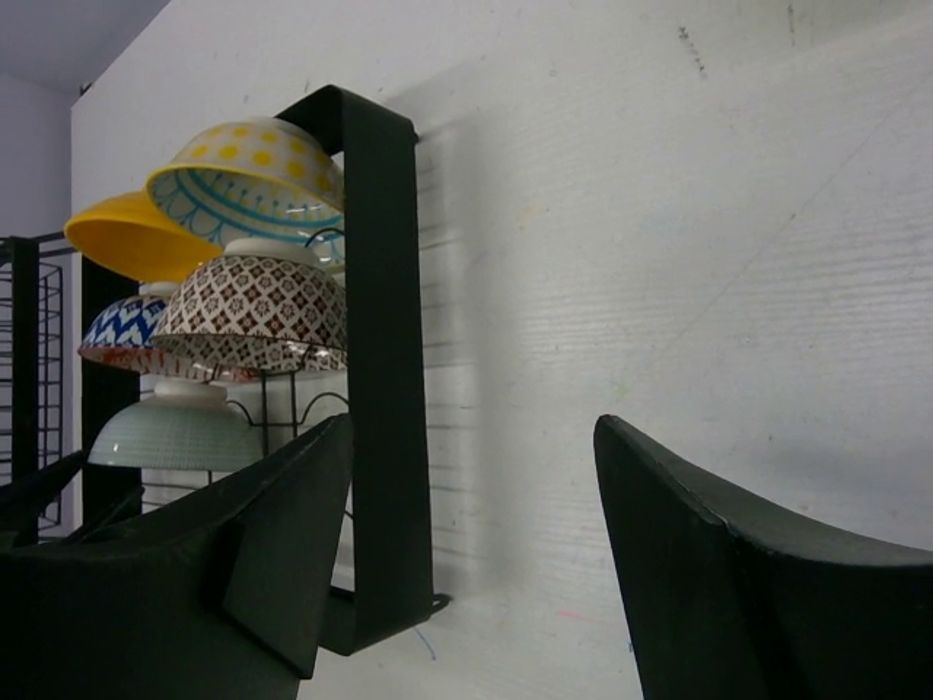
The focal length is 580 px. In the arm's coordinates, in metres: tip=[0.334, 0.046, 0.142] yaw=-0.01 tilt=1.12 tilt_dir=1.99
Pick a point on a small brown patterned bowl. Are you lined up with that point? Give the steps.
Small brown patterned bowl: pixel (257, 306)
Spot straight below the gripper: (668, 419)
Error right in the image ≈ -0.162 m
Error up in the image ≈ 0.053 m
Image right, in the arm's axes = (cos(yaw), sin(yaw)) = (cos(-0.01), sin(-0.01)) = (1.000, -0.010)
Image up, in the arm's axes = (-sin(yaw), cos(yaw)) = (0.010, 1.000)
Move = error right × image right + error up × image up = -0.162 × (1.000, -0.010) + 0.053 × (0.010, 1.000) = (-0.161, 0.055) m
Goal = tip + move = (0.334, 0.046) + (-0.161, 0.055) = (0.173, 0.101) m
Distance to move = √((-0.161)² + 0.055²) = 0.170 m
Lined up (within 0.02 m)? 0.170 ≥ 0.02, so no
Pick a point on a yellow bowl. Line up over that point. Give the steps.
Yellow bowl: pixel (143, 248)
Spot straight below the gripper: (668, 419)
Error right in the image ≈ -0.366 m
Error up in the image ≈ 0.124 m
Image right, in the arm's axes = (cos(yaw), sin(yaw)) = (cos(-0.01), sin(-0.01)) = (1.000, -0.010)
Image up, in the arm's axes = (-sin(yaw), cos(yaw)) = (0.010, 1.000)
Move = error right × image right + error up × image up = -0.366 × (1.000, -0.010) + 0.124 × (0.010, 1.000) = (-0.365, 0.128) m
Goal = tip + move = (0.334, 0.046) + (-0.365, 0.128) = (-0.031, 0.174) m
Distance to move = √((-0.365)² + 0.128²) = 0.387 m
Lined up to begin with (within 0.02 m)? 0.387 ≥ 0.02, so no
